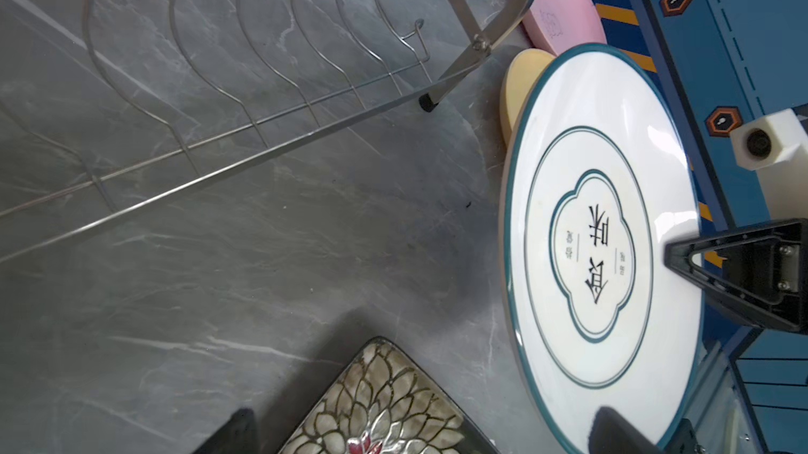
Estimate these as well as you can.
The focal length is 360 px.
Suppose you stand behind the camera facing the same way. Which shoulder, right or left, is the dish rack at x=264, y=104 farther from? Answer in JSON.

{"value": "right"}

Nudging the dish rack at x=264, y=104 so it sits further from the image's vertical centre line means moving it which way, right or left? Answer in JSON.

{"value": "left"}

